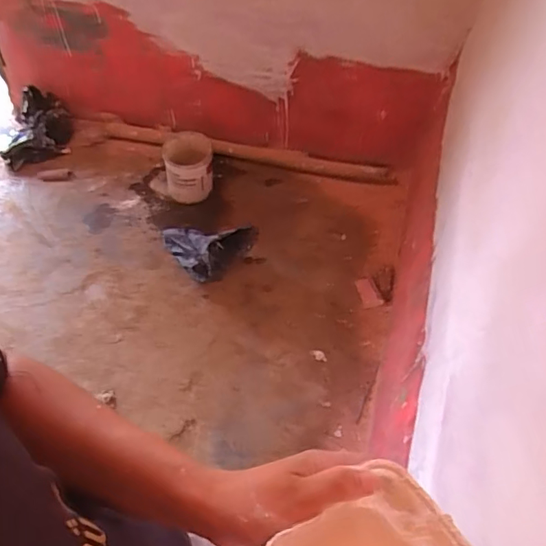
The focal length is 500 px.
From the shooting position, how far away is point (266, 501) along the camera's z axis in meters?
0.33

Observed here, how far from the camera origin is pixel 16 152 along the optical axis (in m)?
2.09

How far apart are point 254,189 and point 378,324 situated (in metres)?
0.75

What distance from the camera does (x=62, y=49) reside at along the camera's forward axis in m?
2.03

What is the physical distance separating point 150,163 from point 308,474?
195.3 centimetres

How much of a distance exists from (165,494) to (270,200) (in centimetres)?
182.4

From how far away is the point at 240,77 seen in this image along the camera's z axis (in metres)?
2.01

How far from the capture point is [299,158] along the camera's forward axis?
7.245 feet

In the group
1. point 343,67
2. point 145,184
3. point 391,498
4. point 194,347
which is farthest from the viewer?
point 145,184

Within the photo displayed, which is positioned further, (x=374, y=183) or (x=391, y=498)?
(x=374, y=183)

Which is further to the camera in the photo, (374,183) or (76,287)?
(374,183)

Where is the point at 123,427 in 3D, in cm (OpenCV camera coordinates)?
(-11.8, 12.1, 37.4)

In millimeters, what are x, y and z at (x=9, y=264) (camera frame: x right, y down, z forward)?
(-990, -36, 1805)

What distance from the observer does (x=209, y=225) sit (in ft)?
6.57

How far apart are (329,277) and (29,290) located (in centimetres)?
109.7

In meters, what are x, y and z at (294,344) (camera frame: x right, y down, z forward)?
(0.067, 0.243, 1.714)

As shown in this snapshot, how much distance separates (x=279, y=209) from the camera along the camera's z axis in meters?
2.09

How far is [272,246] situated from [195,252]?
12.61 inches

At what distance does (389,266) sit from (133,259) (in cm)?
94.5

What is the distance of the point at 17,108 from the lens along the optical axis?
2.16m

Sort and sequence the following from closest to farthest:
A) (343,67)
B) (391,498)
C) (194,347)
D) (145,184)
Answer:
(391,498) < (194,347) < (343,67) < (145,184)

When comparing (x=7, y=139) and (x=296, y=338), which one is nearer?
(x=296, y=338)

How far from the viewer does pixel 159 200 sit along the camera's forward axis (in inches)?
80.50
